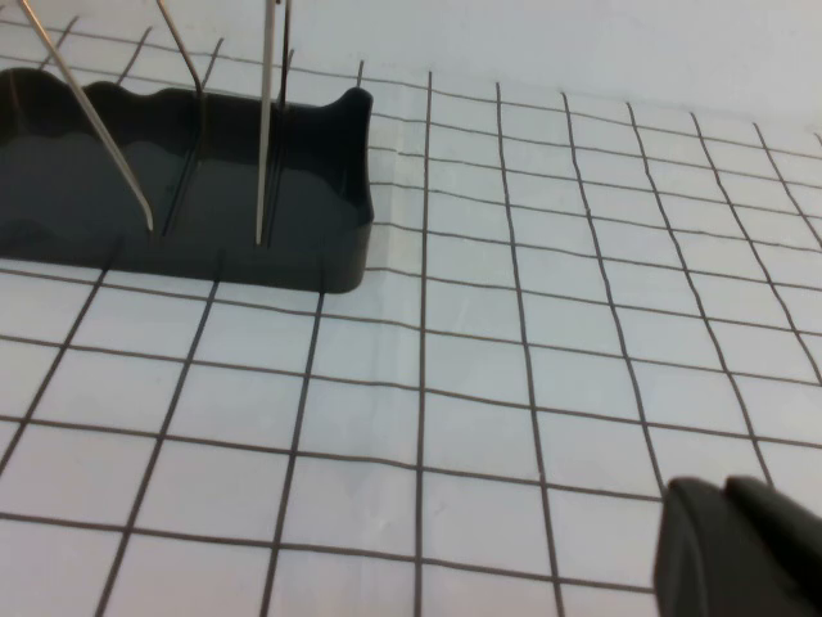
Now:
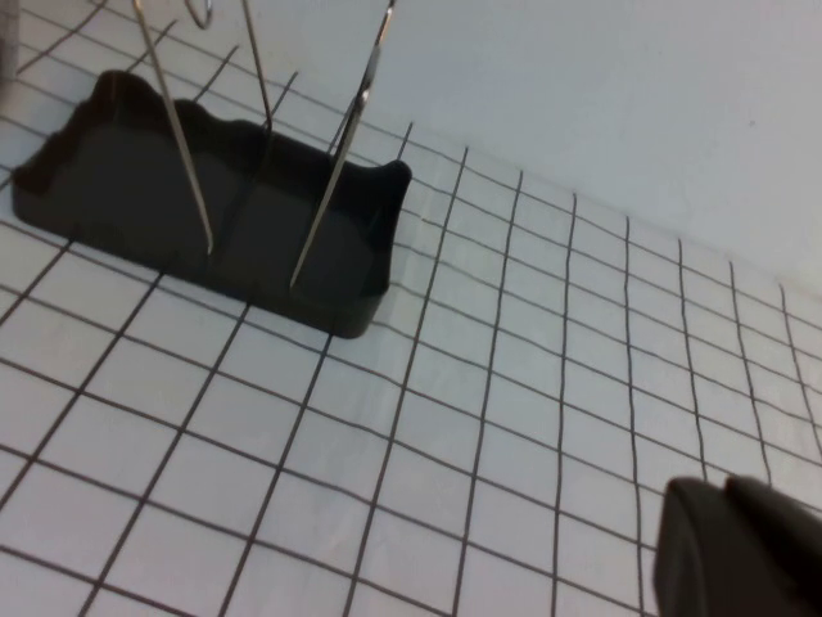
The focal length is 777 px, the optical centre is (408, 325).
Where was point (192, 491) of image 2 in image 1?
[189, 505]
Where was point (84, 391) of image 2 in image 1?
[31, 419]
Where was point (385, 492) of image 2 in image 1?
[431, 451]
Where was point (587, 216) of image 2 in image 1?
[583, 110]
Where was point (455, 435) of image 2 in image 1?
[497, 368]
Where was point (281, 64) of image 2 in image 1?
[204, 34]
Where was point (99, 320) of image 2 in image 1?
[38, 336]
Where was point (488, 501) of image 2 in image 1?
[559, 433]
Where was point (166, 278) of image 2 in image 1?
[111, 274]
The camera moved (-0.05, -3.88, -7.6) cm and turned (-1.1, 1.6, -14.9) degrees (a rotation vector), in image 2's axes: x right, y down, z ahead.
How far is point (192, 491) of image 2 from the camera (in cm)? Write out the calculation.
Same point in image 1: (189, 505)
Lens distortion: small
Without the rotation = (189, 505) rotated by (1.1, -1.6, 14.9) degrees = (129, 426)
Shift in y = 426 - 491 = -65 px
Pixels from centre = 426 - 325 = 101 px
Depth = (focal length * move down - pixels from centre * move ahead) / shift = (777 * (-3.88) - 101 * (-7.6)) / (-65) = (-3014.76 - (-767.6)) / (-65) = -2247.16 / (-65) = 34.6 cm
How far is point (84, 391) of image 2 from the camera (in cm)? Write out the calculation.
Same point in image 1: (31, 419)
Lens distortion: small
Without the rotation = (31, 419) rotated by (1.1, -1.6, 14.9) degrees = (-5, 301)
Shift in y = 301 - 391 = -90 px
Pixels from centre = 301 - 325 = -24 px
Depth = (focal length * move down - pixels from centre * move ahead) / shift = (777 * (-3.88) - (-24) * (-7.6)) / (-90) = (-3014.76 - 182.4) / (-90) = -3197.16 / (-90) = 35.5 cm
